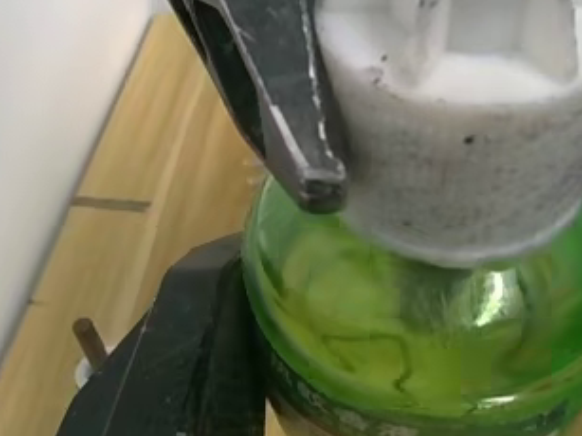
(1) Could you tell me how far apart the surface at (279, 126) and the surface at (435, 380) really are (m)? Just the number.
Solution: 0.027
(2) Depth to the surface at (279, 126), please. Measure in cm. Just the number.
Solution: 6.0
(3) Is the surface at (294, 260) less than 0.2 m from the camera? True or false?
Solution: true
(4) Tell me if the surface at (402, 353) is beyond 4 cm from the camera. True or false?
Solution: true
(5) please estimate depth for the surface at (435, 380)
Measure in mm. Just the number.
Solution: 67
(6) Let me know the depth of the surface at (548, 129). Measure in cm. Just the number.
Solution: 5.5
